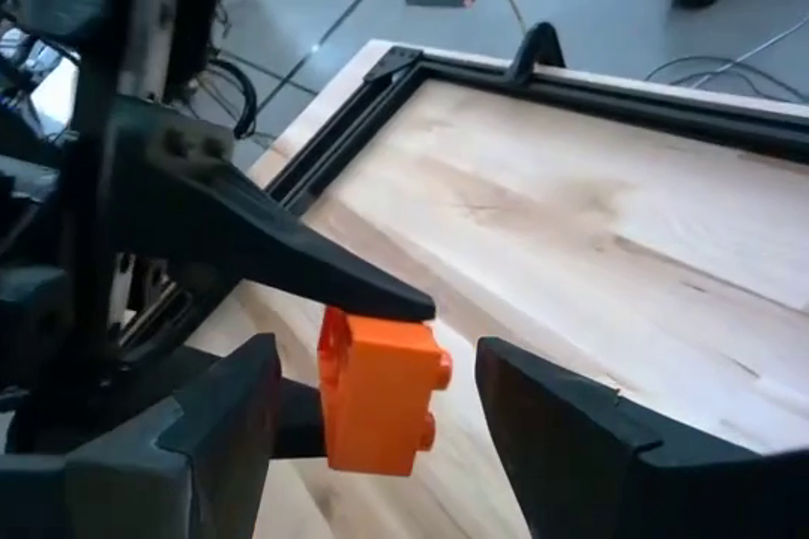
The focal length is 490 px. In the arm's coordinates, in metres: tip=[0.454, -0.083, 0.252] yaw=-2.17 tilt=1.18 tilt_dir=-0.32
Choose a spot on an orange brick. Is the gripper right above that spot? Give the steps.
Orange brick: pixel (383, 391)
Going straight down, the gripper lands at: (381, 354)
Offset right in the picture ≈ -0.003 m
Offset up in the picture ≈ -0.006 m
Picture right, in the arm's axes = (cos(yaw), sin(yaw)) = (cos(-2.17), sin(-2.17)) = (-0.564, -0.826)
Picture up, in the arm's axes = (-sin(yaw), cos(yaw)) = (0.826, -0.564)
Move = offset right × picture right + offset up × picture up = -0.003 × (-0.564, -0.826) + (-0.006) × (0.826, -0.564) = (-0.003, 0.006) m
New position = tip + move = (0.454, -0.083) + (-0.003, 0.006) = (0.451, -0.077) m
Distance to move = √((-0.003)² + 0.006²) = 0.007 m
Lined up (within 0.02 m)? 0.007 < 0.02, so yes
